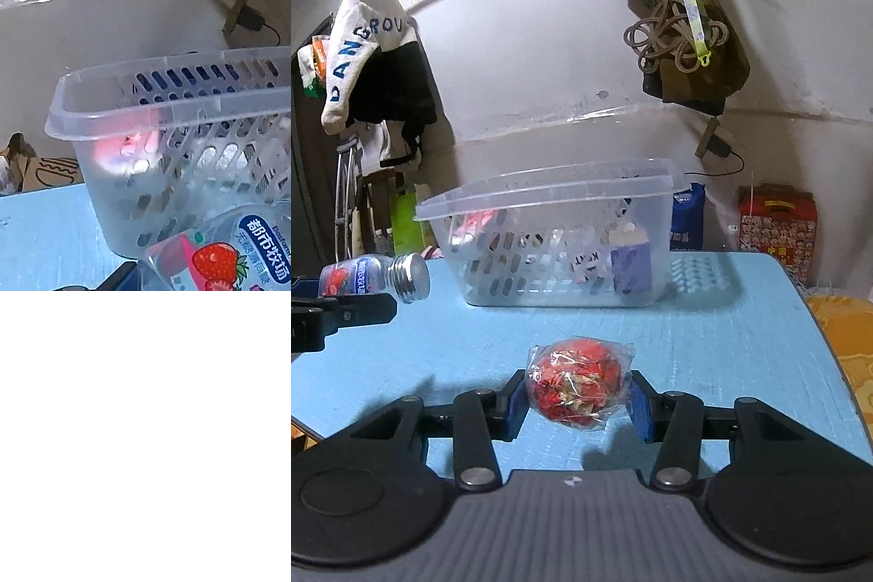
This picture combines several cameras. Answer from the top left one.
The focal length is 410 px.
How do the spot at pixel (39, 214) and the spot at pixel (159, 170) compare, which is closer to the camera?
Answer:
The spot at pixel (159, 170).
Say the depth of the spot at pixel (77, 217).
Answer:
39.7 centimeters.
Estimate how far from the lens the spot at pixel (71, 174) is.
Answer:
110.1 centimeters.
